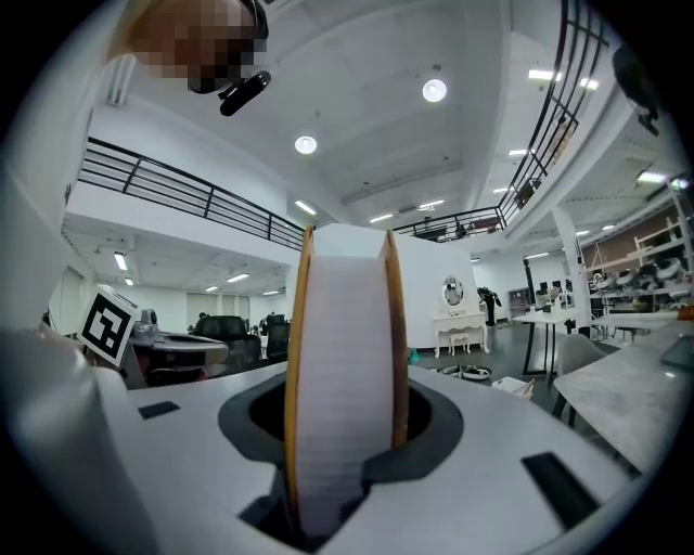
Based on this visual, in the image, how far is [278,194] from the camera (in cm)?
396.2

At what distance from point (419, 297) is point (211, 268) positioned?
4.999m

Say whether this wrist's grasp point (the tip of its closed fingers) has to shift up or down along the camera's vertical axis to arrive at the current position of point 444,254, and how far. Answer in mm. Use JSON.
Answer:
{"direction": "up", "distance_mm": 570}

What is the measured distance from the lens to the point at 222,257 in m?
3.067

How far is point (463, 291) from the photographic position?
2.818m

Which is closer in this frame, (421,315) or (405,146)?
(421,315)

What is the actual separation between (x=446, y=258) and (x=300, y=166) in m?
4.846

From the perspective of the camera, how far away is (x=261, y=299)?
7682mm

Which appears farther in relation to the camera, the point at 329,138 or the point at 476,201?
the point at 476,201

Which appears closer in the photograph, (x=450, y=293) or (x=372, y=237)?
(x=450, y=293)

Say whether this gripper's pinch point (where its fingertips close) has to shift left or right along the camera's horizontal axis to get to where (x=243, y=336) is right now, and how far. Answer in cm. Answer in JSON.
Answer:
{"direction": "left", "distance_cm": 67.6}

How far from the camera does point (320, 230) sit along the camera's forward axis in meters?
4.534

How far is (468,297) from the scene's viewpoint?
275.8cm

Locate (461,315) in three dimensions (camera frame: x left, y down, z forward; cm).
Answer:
(-206.7, 65.5, 249.1)

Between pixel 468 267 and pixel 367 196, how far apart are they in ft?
15.964

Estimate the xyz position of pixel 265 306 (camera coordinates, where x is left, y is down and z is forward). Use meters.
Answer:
(3.930, 1.352, 7.579)

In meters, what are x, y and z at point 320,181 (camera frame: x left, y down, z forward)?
(0.855, -3.476, 5.281)

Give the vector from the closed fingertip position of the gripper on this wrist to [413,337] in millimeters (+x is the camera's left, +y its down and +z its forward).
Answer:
(-1430, 1155, 2998)

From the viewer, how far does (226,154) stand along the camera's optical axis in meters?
2.594

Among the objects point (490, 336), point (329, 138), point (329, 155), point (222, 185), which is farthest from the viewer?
point (329, 155)

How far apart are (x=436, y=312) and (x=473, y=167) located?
17.381ft

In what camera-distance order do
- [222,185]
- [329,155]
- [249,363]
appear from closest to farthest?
[249,363] < [222,185] < [329,155]

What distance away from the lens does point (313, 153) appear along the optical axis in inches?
163.75

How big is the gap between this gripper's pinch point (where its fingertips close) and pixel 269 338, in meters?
2.582

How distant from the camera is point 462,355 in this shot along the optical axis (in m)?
2.412

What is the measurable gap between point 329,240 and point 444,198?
6.034 metres

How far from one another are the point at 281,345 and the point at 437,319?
264.9 centimetres
